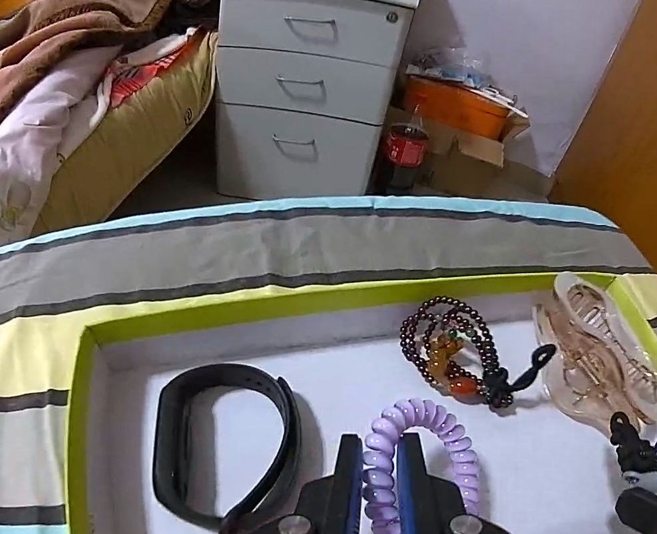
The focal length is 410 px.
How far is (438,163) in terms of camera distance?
109.5 centimetres

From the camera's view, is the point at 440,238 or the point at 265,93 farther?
the point at 265,93

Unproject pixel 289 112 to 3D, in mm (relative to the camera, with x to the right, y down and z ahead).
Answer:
(-94, -350, 880)

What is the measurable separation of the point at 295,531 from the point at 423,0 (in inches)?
51.42

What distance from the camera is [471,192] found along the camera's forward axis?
1.167 meters

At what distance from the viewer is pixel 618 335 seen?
0.168 m

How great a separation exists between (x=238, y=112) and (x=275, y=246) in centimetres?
78.0

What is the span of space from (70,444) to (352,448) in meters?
0.094

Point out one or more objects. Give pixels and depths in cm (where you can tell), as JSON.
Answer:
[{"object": "purple coil hair tie", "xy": [423, 449]}, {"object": "white tray", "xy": [80, 415], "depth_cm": 11.9}]

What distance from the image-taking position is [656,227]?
655 millimetres

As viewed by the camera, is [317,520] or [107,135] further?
[107,135]

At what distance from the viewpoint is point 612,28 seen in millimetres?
885

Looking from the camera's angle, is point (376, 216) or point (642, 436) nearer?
point (642, 436)

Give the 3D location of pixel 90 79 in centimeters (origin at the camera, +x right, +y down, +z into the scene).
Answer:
(-42.0, -34.5, 57.6)

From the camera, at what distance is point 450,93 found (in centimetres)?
99.9

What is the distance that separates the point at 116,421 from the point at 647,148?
107.1 centimetres

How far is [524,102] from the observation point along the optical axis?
1.157 metres

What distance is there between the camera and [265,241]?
0.736 ft
